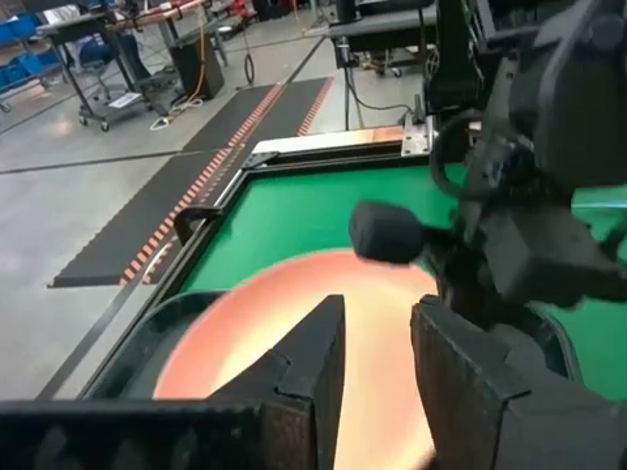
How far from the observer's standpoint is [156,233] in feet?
8.617

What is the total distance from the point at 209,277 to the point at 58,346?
1.780 meters

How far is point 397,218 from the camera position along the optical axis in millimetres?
255

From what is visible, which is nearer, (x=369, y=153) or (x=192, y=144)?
(x=369, y=153)

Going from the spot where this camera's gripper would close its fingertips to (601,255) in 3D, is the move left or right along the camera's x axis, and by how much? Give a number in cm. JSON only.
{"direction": "right", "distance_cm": 12.9}

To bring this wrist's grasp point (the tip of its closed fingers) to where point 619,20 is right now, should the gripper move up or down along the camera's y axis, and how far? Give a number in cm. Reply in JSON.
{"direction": "up", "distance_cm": 10.2}

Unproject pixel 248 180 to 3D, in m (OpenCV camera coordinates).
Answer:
(-0.127, -0.108, 0.853)

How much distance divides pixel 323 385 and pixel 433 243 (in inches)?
8.49

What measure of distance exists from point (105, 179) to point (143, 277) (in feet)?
5.215

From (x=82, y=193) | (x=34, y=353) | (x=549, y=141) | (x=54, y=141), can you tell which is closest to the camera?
(x=549, y=141)

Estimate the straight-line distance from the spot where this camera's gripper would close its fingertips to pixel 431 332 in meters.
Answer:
0.025

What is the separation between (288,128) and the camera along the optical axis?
3.464 m

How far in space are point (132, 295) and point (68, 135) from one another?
3414 millimetres

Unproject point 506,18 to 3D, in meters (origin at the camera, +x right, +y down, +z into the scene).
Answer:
(0.106, -0.118, 0.225)

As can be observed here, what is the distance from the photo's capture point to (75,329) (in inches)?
81.99

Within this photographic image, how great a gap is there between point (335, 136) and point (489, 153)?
0.688 metres

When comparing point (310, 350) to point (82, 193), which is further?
point (82, 193)

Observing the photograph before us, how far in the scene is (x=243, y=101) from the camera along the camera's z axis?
4.345 m

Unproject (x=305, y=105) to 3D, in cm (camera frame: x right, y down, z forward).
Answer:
(-7.0, -116.9, 382.6)

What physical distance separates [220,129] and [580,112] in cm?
388.3

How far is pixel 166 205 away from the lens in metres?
2.882

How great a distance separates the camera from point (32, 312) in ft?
7.495

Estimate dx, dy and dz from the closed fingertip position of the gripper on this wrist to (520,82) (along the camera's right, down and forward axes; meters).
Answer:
(0.084, -0.094, 0.091)

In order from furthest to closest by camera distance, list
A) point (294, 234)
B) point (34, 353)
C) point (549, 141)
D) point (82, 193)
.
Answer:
point (82, 193), point (34, 353), point (294, 234), point (549, 141)

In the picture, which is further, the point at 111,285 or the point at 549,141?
the point at 111,285

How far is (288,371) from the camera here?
6.6 cm

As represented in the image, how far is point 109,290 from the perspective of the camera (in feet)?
7.485
